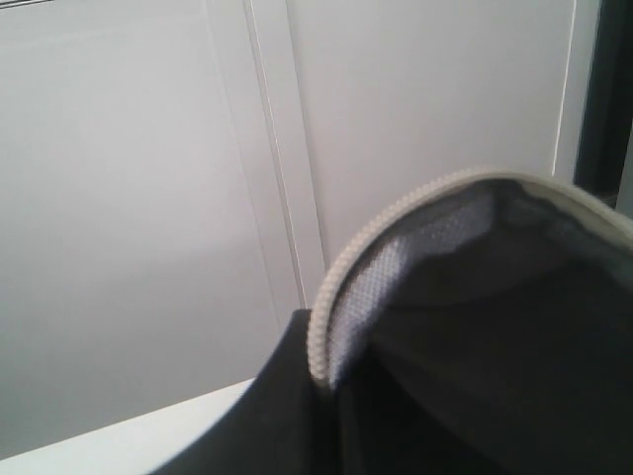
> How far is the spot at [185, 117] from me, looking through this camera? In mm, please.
784
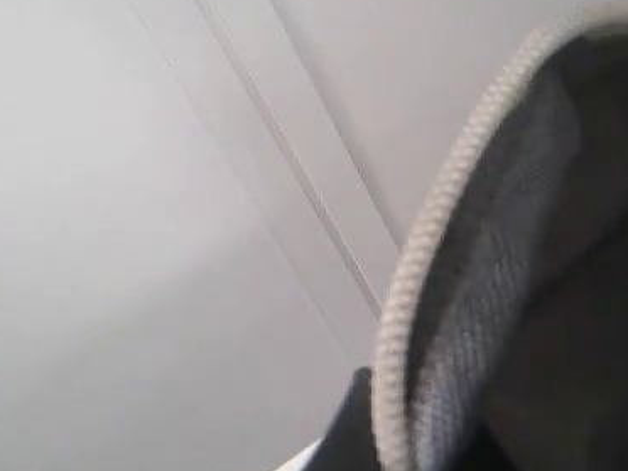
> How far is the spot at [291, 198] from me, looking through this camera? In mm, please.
921
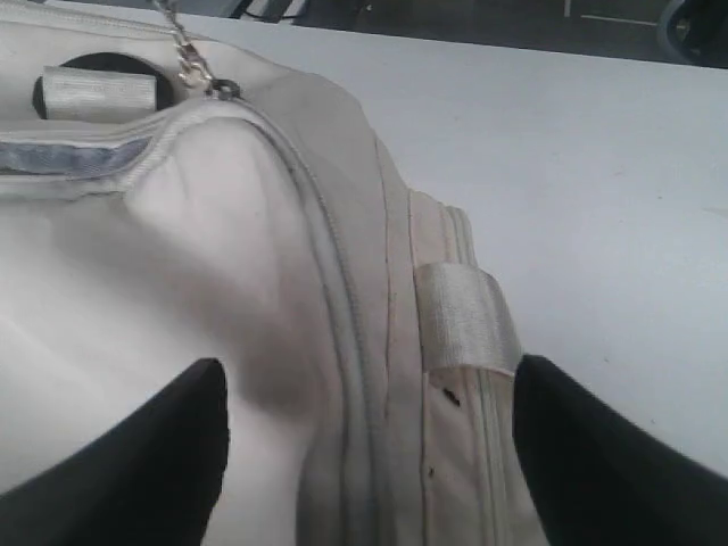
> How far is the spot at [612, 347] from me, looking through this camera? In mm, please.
343
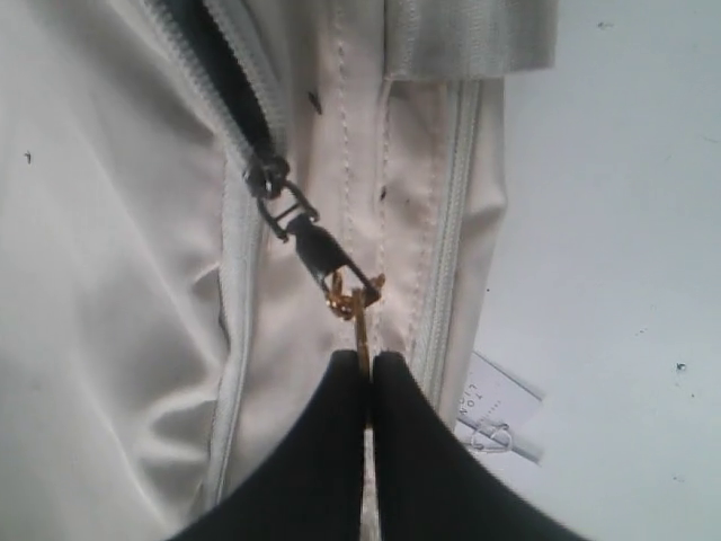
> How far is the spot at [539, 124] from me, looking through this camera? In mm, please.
260
